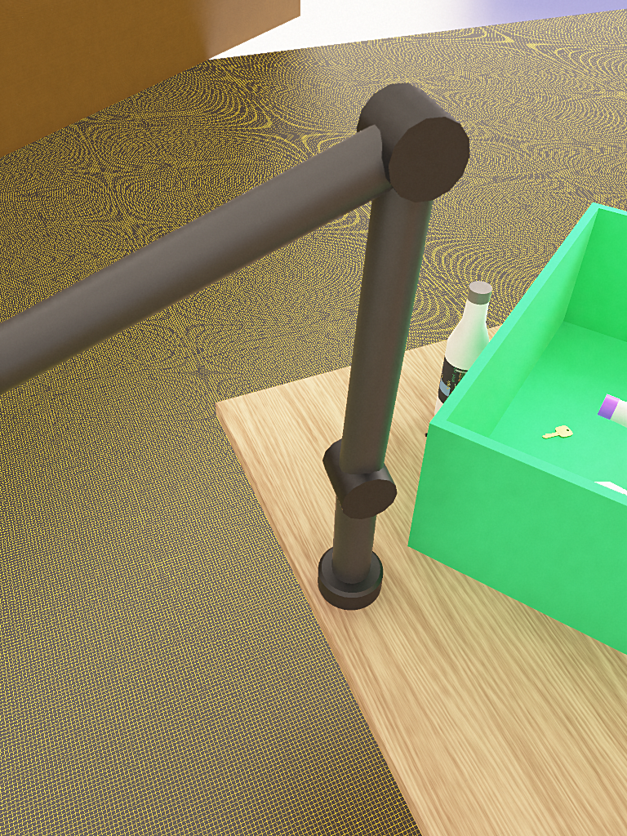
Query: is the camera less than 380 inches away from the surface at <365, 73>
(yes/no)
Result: yes
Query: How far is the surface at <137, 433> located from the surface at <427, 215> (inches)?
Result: 72.9
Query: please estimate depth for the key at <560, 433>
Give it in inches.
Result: 42.0
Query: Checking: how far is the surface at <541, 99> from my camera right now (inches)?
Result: 172.7
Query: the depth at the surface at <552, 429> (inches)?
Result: 42.4
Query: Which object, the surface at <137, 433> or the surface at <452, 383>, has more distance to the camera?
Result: surface at <137, 433>
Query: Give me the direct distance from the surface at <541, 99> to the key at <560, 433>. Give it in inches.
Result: 157.2
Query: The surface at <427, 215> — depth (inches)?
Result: 20.8
